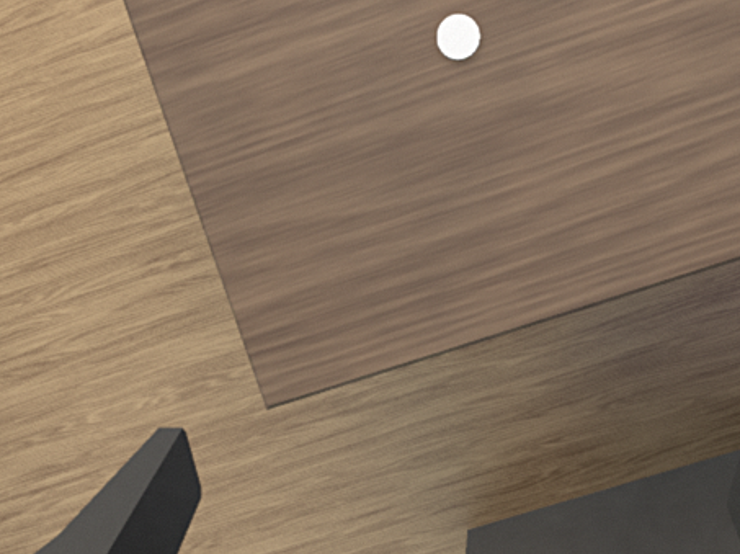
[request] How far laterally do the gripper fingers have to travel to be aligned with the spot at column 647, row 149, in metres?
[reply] right by 0.089 m
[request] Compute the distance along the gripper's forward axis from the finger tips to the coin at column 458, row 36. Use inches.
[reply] 11.5 in
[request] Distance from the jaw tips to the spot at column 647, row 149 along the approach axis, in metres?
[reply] 0.265 m
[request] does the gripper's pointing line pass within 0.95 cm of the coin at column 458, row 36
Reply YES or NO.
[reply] NO
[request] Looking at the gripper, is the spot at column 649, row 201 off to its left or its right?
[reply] right
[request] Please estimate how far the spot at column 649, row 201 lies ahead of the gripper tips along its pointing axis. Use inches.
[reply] 10.0 in
